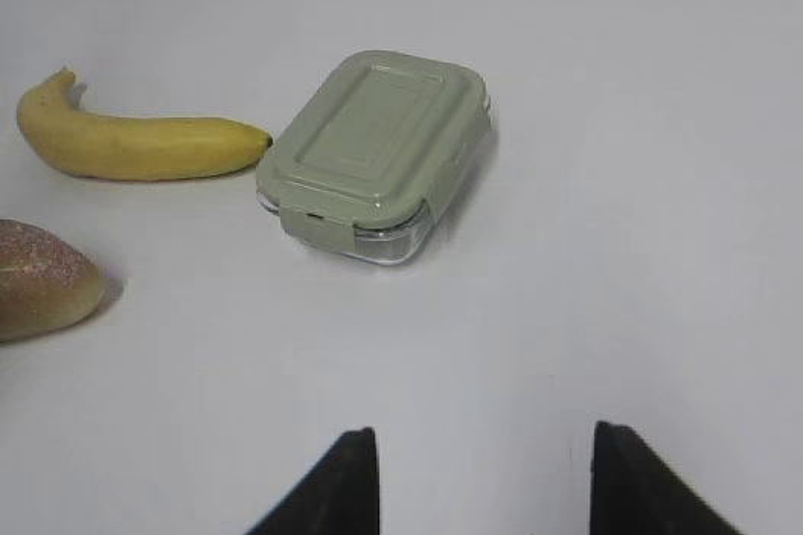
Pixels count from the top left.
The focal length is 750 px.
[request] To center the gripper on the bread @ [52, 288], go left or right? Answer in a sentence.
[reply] The bread @ [52, 288] is positioned to the gripper's left.
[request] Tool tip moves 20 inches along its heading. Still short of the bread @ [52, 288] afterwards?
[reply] No
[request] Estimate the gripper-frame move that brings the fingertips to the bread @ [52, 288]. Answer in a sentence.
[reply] The fingertips will meet the bread @ [52, 288] after a gripper-frame move of 8.8 inches to the left, 3.0 inches down and 10.9 inches forward.
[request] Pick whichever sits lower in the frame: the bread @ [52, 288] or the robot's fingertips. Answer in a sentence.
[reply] The robot's fingertips are lower in the frame.
